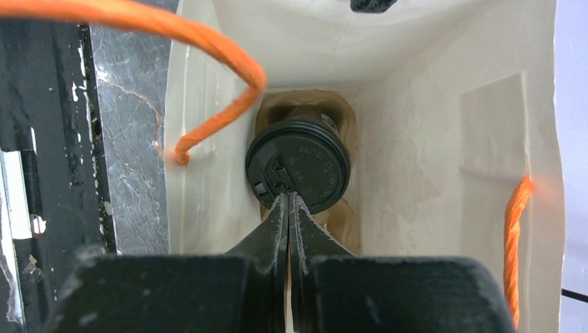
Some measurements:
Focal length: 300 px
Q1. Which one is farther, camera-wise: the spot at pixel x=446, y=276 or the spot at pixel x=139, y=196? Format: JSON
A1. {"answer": "spot at pixel x=139, y=196"}

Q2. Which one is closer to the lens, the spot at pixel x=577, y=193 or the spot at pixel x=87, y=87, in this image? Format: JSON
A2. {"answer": "spot at pixel x=87, y=87"}

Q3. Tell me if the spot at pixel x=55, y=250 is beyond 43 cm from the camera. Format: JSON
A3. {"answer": false}

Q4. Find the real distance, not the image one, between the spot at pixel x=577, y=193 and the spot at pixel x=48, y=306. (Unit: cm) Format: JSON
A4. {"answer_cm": 80.5}

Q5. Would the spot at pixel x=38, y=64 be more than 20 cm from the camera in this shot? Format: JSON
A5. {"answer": true}

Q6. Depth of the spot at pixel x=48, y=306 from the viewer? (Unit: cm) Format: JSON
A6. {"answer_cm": 24.6}

